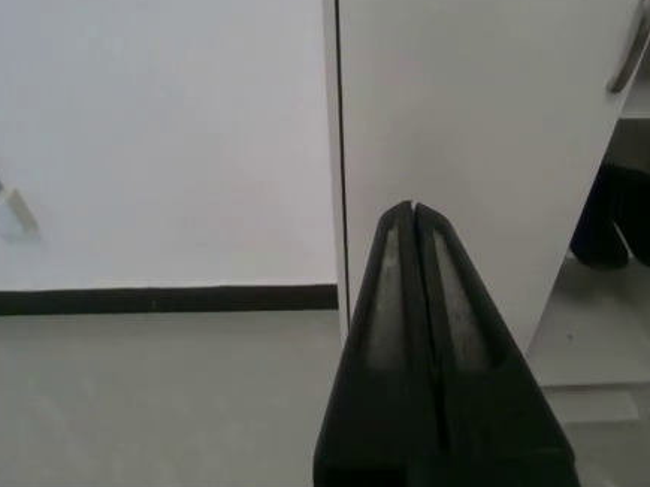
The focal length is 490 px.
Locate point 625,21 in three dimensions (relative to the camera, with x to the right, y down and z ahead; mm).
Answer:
(208, -154, 320)

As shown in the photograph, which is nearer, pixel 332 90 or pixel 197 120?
pixel 332 90

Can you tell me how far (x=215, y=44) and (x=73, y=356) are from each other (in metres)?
0.600

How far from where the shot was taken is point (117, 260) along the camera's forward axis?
86.5cm

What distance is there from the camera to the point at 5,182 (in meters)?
0.762

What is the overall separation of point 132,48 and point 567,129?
1.676 feet

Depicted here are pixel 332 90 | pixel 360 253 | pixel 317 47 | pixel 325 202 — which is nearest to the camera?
pixel 332 90

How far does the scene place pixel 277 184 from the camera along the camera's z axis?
74.2 cm

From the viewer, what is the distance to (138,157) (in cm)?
72.3

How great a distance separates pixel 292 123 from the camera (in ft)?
2.203

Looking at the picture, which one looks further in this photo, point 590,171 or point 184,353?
point 184,353

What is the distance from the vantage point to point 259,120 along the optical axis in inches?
26.39

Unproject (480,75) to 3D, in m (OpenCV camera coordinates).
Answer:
(0.113, -0.122, 0.346)

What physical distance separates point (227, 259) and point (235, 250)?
0.085ft

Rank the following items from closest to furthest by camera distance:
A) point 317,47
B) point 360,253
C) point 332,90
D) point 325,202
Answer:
point 332,90
point 360,253
point 317,47
point 325,202

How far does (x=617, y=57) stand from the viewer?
13.28 inches

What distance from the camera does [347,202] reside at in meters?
0.424

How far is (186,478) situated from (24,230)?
451mm

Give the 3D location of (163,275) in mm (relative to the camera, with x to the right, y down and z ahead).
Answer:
(-278, 56, 886)

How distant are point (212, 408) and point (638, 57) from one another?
2.421 ft

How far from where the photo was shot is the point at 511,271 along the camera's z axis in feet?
1.619

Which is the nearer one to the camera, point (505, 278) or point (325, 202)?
point (505, 278)

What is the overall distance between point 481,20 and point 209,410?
2.299 ft
